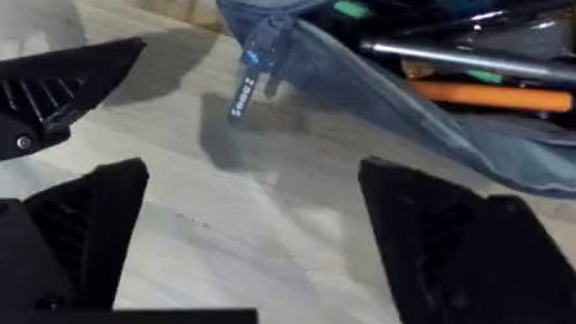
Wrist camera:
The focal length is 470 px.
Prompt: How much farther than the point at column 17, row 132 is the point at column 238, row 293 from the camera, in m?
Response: 0.18 m

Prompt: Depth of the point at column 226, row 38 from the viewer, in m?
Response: 0.31 m

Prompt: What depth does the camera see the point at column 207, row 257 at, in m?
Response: 0.36 m

